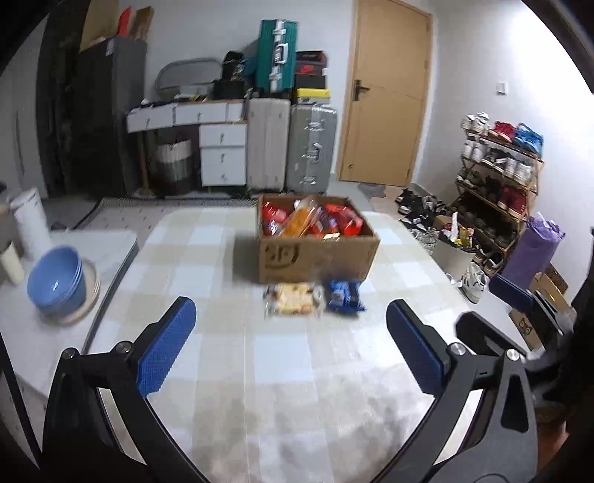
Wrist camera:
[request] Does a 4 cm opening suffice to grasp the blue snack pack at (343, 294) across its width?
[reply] no
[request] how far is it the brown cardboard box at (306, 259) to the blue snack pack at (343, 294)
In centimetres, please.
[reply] The 3D distance between the brown cardboard box at (306, 259) and the blue snack pack at (343, 294) comes to 9.6 cm.
